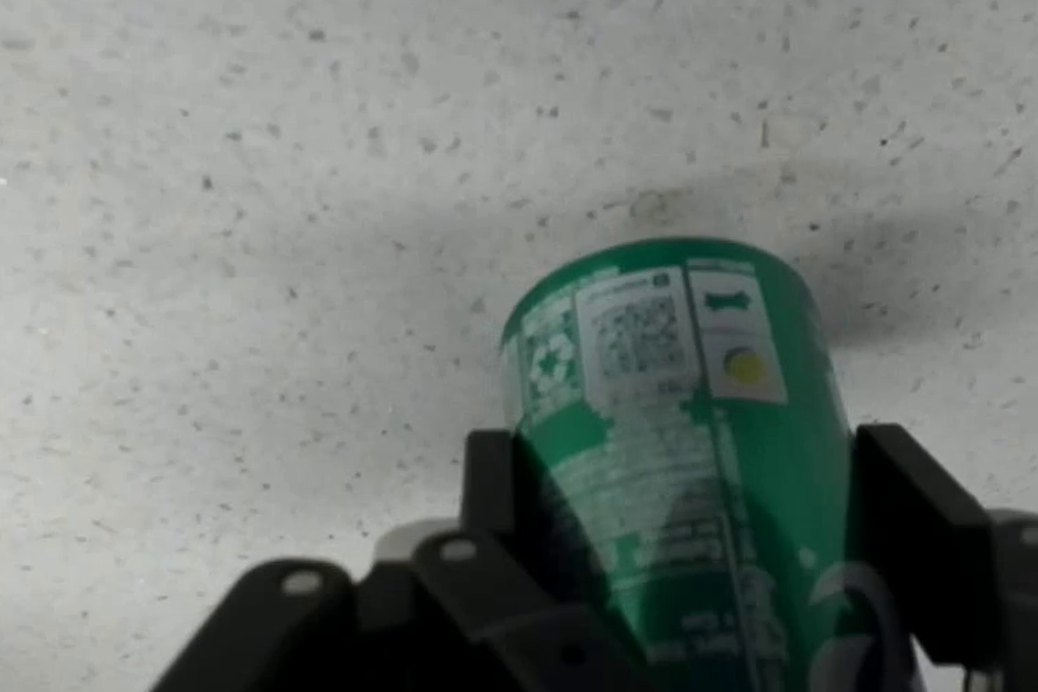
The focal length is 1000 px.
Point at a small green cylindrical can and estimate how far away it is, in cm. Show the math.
Position in the image: (672, 317)
Edges: (553, 518), (848, 439)
Span in the image = √((848 - 553)² + (518 - 439)²) = 305 px
Physical span ≈ 4.6 cm
Distance = focal length × physical span / span in the image = 1000 × 4.6 / 305 = 15.1 cm
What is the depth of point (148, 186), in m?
0.172
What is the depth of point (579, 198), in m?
0.186
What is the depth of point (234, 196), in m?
0.176
